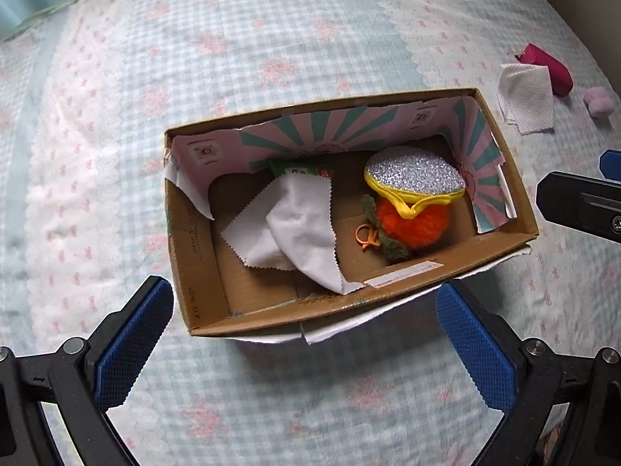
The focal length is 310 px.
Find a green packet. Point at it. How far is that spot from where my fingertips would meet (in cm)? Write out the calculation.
Where the fingertips would meet: at (305, 273), depth ≈ 13.1 cm
Green packet: at (279, 167), depth ≈ 31.6 cm
Ahead = object depth - fingertip depth = 31.6 - 13.1 = 18.5 cm
Right of the fingertips ≈ -2.7 cm
Down from the fingertips ≈ -5.9 cm
Distance = sqrt(ahead^2 + right^2 + down^2) = sqrt(18.5^2 + (-2.7)^2 + (-5.9)^2) = 19.6 cm
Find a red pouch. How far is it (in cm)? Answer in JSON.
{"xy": [533, 55], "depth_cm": 39.3}
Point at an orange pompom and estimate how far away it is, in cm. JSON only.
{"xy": [420, 231], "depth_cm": 28.0}
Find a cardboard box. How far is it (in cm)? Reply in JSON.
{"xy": [261, 296], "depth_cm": 30.3}
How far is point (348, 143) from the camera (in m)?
0.332
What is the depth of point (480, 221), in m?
0.317
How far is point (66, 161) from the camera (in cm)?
34.7
